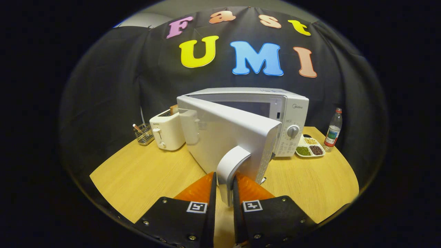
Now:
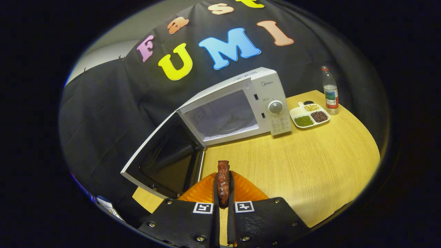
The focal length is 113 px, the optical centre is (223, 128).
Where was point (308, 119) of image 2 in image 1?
[307, 150]
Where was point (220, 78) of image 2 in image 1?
[233, 84]
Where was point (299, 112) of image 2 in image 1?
[299, 142]
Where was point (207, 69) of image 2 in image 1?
[224, 70]
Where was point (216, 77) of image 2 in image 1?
[229, 81]
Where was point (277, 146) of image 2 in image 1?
[277, 167]
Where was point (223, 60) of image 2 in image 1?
[245, 67]
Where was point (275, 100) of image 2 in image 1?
[296, 125]
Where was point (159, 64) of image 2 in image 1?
[180, 45]
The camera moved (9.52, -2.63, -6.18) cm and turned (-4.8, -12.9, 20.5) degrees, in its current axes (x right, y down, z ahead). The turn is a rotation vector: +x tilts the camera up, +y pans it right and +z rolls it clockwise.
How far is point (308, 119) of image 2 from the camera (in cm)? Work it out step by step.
In image 1: (307, 150)
Lens distortion: too large to triangulate
Depth ≈ 33.7 cm
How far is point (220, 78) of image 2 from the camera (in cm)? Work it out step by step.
In image 1: (233, 84)
Lens distortion: too large to triangulate
Depth ≈ 68.1 cm
